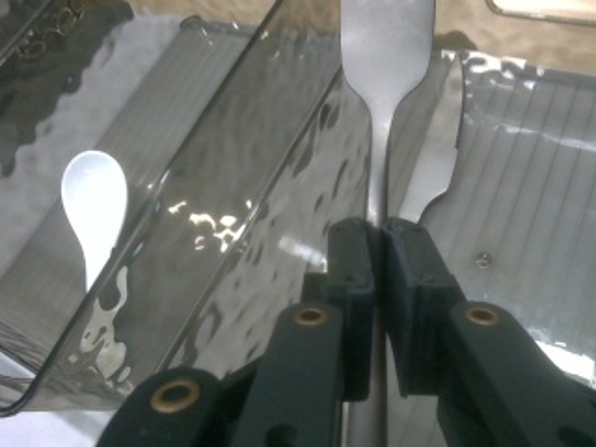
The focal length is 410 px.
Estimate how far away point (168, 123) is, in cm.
28.0
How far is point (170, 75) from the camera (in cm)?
30.2
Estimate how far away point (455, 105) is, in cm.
23.8
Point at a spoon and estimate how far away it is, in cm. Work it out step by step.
Position in the image: (94, 177)
Endpoints: (72, 224), (126, 210)
Apparent size = √((126 − 72)² + (224 − 210)²) = 56 px
Physical size ≈ 3.4 cm
Depth = focal length × physical size ÷ apparent size = 410 × 3.4 ÷ 56 = 24.9 cm
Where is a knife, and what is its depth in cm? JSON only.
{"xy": [433, 172], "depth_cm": 22.3}
